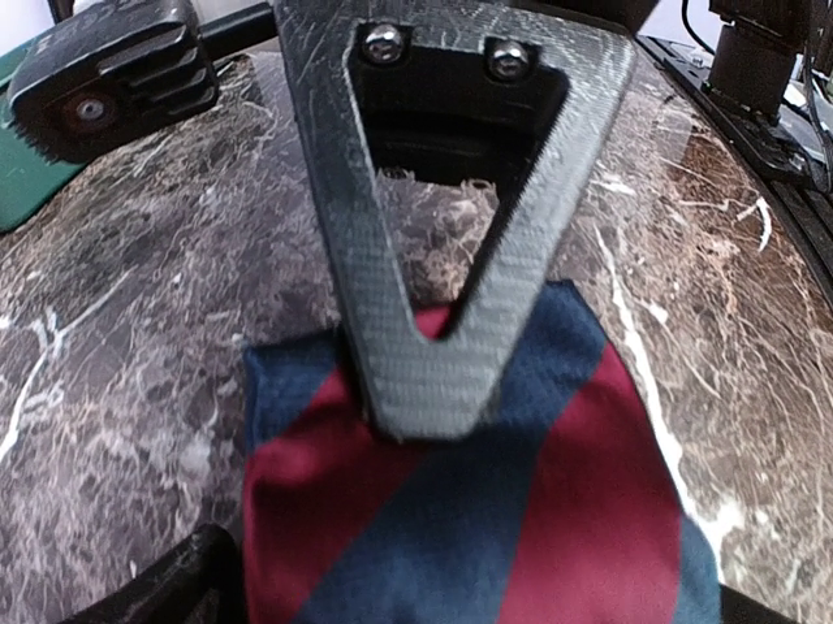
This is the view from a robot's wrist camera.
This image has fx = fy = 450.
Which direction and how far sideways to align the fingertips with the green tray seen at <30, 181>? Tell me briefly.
Something like 226 mm left.
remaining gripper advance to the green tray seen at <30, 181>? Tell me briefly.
143 mm forward.
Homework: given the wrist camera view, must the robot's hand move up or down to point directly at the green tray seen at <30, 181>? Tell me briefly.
Up, as the camera sees it.
